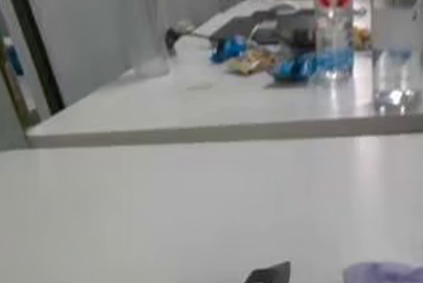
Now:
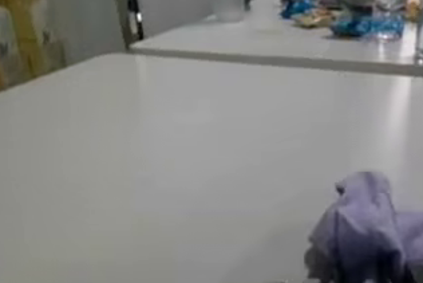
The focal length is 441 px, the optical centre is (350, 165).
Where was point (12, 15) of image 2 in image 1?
out of view
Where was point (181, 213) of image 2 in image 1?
out of view
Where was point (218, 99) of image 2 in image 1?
[148, 214]
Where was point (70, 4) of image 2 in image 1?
out of view
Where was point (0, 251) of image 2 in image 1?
out of view
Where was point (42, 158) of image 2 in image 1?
out of view
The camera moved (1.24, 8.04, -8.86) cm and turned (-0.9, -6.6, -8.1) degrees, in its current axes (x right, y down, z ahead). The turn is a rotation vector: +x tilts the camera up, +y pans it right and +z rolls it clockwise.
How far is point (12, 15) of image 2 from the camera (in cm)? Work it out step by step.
In image 1: out of view, so can't triangulate
Depth by eye ≈ 63.2 cm
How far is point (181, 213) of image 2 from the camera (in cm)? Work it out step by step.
In image 1: out of view, so can't triangulate
Depth by eye ≈ 27.7 cm
